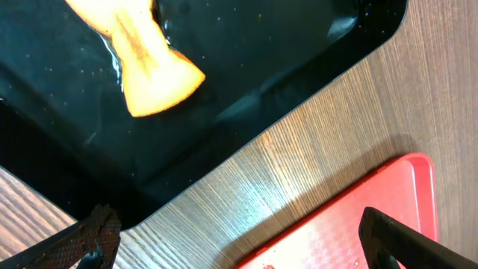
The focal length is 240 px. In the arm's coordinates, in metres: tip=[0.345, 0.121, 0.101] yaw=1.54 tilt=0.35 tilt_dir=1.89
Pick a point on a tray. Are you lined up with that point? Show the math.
Tray: at (93, 156)
Spot straight below the gripper: (193, 132)
Error right in the image ≈ -0.075 m
Error up in the image ≈ -0.012 m
Image right, in the arm's axes = (cos(yaw), sin(yaw)) = (cos(1.54), sin(1.54)) = (0.031, 1.000)
Image up, in the arm's axes = (-sin(yaw), cos(yaw)) = (-1.000, 0.031)
Move = error right × image right + error up × image up = -0.075 × (0.031, 1.000) + (-0.012) × (-1.000, 0.031) = (0.010, -0.075) m
Target = tip + move = (0.345, 0.121) + (0.010, -0.075) = (0.355, 0.046) m
Length of the move = √(0.010² + (-0.075)²) = 0.076 m
Lined up (within 0.02 m)? 0.076 ≥ 0.02, so no
